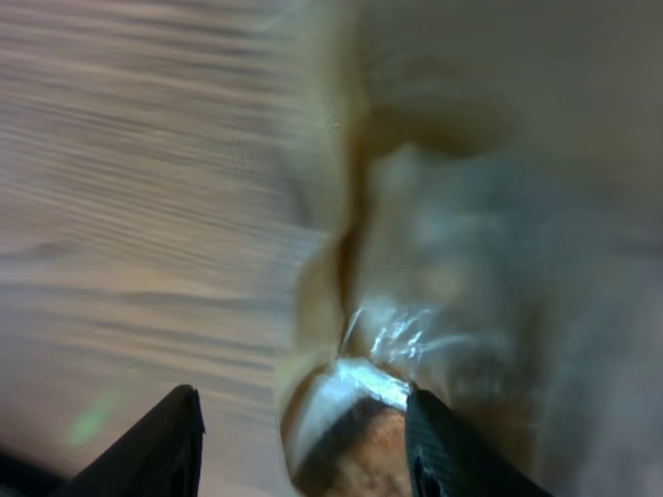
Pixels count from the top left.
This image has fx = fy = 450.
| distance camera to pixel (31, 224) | 147 millimeters |
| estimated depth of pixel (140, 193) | 125 millimeters |
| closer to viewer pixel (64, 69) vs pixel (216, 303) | Pixel (64, 69) |
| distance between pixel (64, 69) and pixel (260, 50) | 55 millimeters |
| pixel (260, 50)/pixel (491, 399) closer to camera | Pixel (260, 50) |
